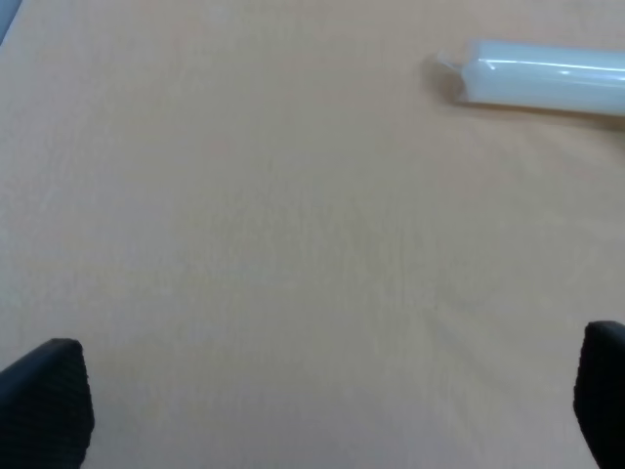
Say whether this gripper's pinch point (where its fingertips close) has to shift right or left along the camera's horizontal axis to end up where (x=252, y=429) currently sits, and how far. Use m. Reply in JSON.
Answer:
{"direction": "left", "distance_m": 0.039}

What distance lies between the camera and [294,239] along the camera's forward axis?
0.408 m

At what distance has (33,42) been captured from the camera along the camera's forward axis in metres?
0.489

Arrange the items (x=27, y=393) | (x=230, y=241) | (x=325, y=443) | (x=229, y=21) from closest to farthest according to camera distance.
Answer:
(x=27, y=393) → (x=325, y=443) → (x=230, y=241) → (x=229, y=21)

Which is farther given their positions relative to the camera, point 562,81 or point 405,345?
point 562,81

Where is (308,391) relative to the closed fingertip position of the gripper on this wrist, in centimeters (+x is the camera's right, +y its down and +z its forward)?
(-0.8, 6.4, 23.3)

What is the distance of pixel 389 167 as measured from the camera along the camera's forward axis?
448 millimetres

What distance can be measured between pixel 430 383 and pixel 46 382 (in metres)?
0.290

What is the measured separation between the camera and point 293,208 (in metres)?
0.422

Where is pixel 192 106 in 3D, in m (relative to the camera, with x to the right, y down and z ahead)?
(-0.095, -0.100, 0.465)

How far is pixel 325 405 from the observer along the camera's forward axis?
0.349 meters

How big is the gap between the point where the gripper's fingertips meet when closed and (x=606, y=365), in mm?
50

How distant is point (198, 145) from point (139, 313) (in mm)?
139

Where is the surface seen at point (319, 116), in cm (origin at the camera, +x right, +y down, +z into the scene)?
(0.3, -9.4, 47.0)

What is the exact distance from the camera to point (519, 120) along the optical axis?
0.481m

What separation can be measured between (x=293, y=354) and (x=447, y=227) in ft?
0.476

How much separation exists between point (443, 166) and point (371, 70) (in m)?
0.111

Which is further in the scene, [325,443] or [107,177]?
[107,177]

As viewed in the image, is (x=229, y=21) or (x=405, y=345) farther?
(x=229, y=21)

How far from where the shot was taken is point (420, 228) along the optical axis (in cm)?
42.0

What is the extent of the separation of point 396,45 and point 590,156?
0.184 meters

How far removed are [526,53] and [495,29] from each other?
0.100 meters

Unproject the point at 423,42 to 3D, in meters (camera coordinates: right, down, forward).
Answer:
(0.094, -0.169, 0.525)

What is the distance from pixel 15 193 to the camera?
0.411 m

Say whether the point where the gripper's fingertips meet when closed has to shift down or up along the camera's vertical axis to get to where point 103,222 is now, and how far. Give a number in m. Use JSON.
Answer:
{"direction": "up", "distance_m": 0.037}

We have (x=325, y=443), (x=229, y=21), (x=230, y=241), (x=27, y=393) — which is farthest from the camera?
(x=229, y=21)

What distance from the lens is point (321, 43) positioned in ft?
1.688
